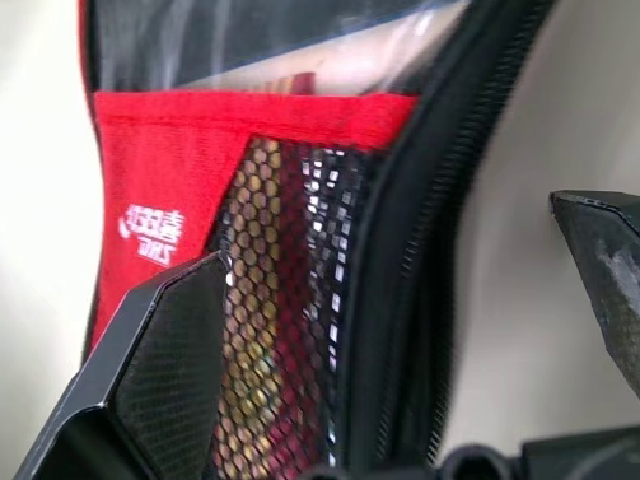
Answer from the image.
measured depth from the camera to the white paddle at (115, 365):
No white paddle in this image.
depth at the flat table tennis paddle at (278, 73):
120 mm.
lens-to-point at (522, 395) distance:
100 mm.
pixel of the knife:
No knife visible.
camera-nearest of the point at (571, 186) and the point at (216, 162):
The point at (571, 186).
